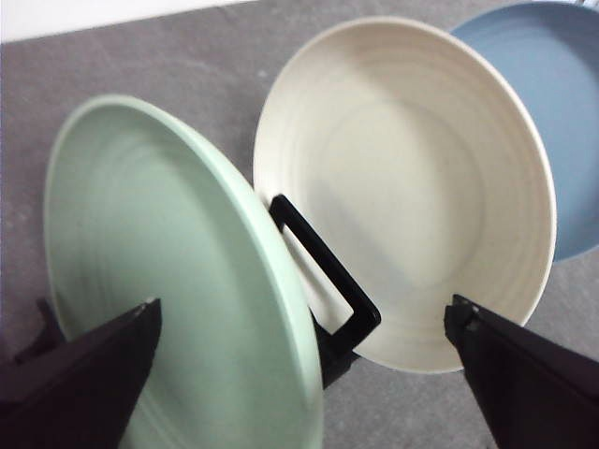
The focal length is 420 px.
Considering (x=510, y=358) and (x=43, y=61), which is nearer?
(x=510, y=358)

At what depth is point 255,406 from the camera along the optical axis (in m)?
0.173

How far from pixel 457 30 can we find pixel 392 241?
0.197 m

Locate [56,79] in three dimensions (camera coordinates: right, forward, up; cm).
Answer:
(-24.1, 41.3, 14.2)

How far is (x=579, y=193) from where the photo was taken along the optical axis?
32.3cm

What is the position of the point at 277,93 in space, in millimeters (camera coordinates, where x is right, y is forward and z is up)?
(-20, 289, 90)

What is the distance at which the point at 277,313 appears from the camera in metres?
0.141

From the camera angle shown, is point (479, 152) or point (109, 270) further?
point (109, 270)

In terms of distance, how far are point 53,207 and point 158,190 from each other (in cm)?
9.4

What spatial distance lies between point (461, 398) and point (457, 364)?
0.340 ft

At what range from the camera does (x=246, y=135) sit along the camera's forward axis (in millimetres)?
427

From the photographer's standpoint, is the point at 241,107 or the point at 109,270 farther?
the point at 241,107

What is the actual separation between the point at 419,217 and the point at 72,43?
0.411 metres

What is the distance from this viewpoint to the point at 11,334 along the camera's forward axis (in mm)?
278

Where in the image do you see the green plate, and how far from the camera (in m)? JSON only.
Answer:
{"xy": [159, 271], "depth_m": 0.212}

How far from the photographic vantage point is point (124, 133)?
199mm

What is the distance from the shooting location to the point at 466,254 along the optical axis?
0.762 ft

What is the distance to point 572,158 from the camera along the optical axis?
325 mm

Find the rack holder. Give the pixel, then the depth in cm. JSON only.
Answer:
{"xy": [328, 271], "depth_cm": 27.7}
